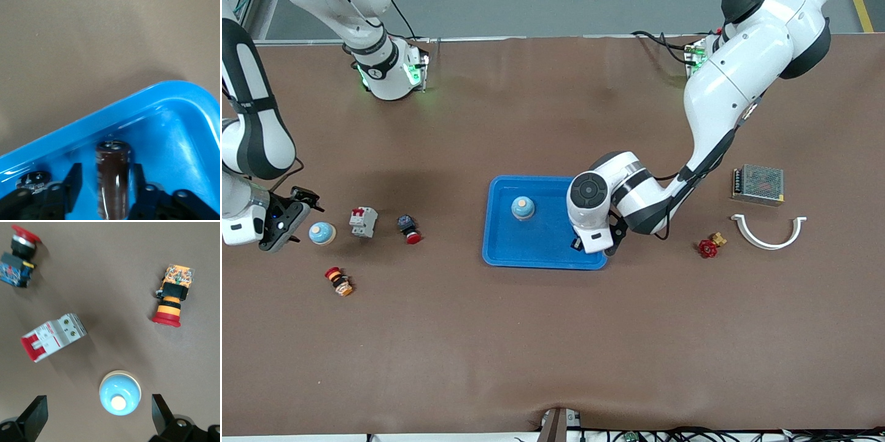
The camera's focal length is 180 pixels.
the depth at the electrolytic capacitor located at 113,176?
1. 13.1 cm
2. 8.0 cm
-> 1. 13.1 cm
Tell me which of point 143,180 and point 120,92 sits nearer to the lens.
1. point 143,180
2. point 120,92
-> 1. point 143,180
Measure how far point 143,180 and the electrolytic capacitor located at 113,176 are from each other.
1. 2.2 cm
2. 7.9 cm
3. 4.2 cm
4. 1.2 cm
-> 1. 2.2 cm
Is point 150,47 in excess of 6 cm from the lens?
1. Yes
2. No
-> 1. Yes
Work out how much farther point 195,156 lies from the camera than point 60,189 does.
1. 3.6 cm
2. 2.0 cm
-> 1. 3.6 cm
Is the separation between point 193,206 and the camera under 20 cm?
1. Yes
2. No
-> 1. Yes
What's the camera's distance to point 78,126?
1. 6.1 cm
2. 13.1 cm
3. 28.2 cm
4. 2.8 cm
-> 2. 13.1 cm
